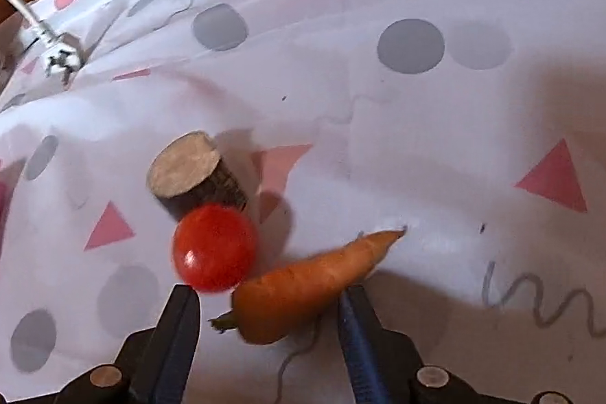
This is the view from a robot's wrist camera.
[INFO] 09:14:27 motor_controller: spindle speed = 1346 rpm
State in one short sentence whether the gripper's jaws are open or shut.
The gripper's jaws are open.
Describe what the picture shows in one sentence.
A gripper reaches towards a carrot lying beside a tomato and a short piece of wood on a patterned cloth, with a power plug in the corner.
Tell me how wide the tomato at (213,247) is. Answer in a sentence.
The tomato at (213,247) is approximately 2.8 centimeters in width.
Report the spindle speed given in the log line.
1346 rpm
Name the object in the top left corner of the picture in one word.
Plug
